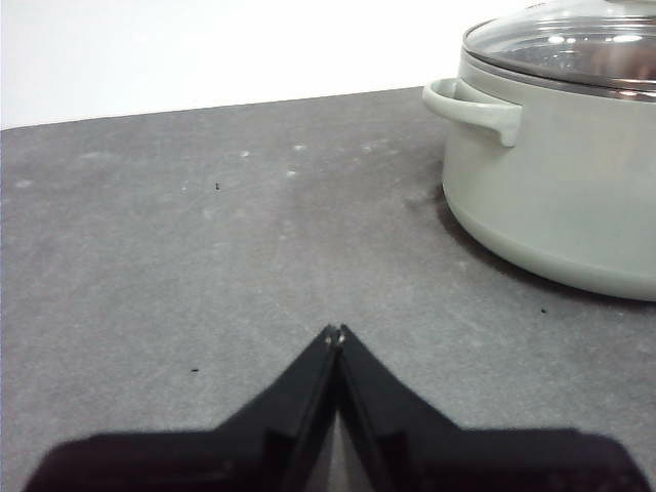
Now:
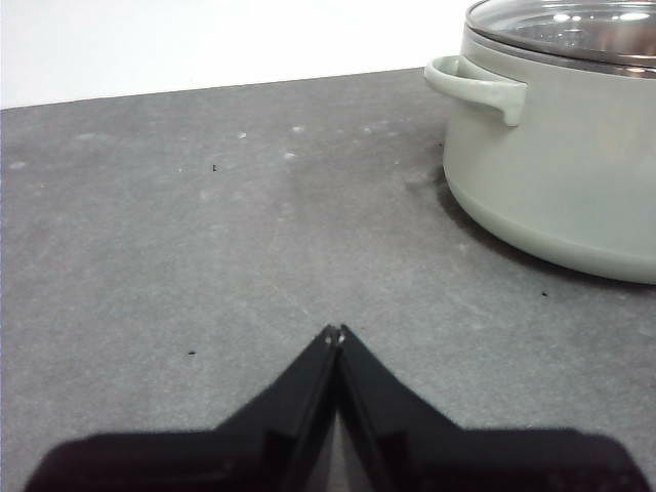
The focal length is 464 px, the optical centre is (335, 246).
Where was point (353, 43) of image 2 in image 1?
[353, 63]
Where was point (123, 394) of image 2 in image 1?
[127, 411]
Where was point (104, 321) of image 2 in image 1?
[108, 338]
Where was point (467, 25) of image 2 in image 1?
[464, 48]
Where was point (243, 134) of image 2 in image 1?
[245, 153]
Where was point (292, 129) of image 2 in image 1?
[294, 148]
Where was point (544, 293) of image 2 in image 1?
[543, 310]
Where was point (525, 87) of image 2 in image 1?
[520, 109]
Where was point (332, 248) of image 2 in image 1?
[333, 265]
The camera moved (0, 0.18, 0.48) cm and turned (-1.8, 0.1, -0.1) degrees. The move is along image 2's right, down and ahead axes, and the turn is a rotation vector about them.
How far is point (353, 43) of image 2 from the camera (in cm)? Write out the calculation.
Match in image 1: (353, 63)
Lens distortion: small
With the camera's turn undone = (353, 63) rotated by (1.8, -0.1, 0.1) degrees = (353, 46)
Shift in y = 46 - 43 = 3 px, too small to triangulate
Depth by eye ≈ 71.5 cm
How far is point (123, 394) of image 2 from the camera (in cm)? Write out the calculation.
Match in image 1: (127, 411)
Lens distortion: small
With the camera's turn undone = (127, 411) rotated by (1.8, -0.1, 0.1) degrees = (128, 395)
Shift in x = 128 - 123 = 5 px, too small to triangulate
Depth by eye ≈ 25.0 cm
